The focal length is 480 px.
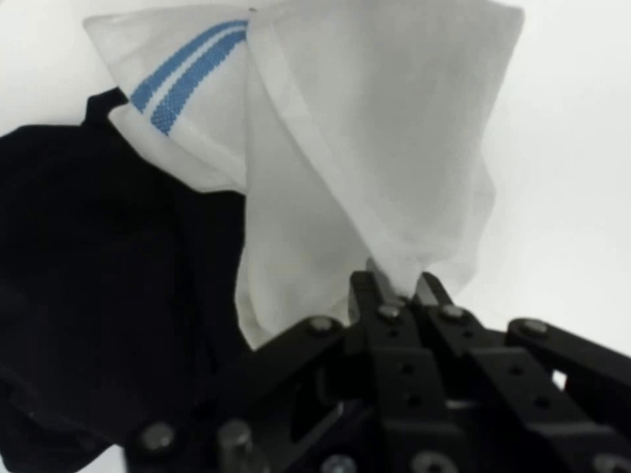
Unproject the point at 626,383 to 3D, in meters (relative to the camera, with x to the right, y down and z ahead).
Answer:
(0.066, 0.031, 0.104)

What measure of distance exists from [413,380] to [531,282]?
0.40 meters

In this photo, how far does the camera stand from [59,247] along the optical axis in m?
0.23

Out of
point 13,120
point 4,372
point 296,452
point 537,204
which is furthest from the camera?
point 537,204

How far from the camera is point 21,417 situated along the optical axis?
0.26m

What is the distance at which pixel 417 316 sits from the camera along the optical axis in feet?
0.45

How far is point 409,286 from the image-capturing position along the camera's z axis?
5.88 inches

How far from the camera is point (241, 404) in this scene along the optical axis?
3.60 inches

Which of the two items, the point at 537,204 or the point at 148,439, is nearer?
the point at 148,439

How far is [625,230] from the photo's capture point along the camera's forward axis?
49.5 centimetres

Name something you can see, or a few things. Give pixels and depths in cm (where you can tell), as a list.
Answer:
- white cloth (405,118)
- dark cloth (77,276): 23.2 cm

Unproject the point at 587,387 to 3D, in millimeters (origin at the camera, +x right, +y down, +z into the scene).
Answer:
(61, 34, 111)

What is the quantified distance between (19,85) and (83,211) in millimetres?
88

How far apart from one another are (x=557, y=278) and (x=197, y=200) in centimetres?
36.1

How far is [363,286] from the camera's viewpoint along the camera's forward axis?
0.500 ft

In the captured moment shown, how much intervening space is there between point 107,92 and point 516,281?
364 millimetres

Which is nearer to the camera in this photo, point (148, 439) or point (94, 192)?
point (148, 439)

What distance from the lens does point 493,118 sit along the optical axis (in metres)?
0.41
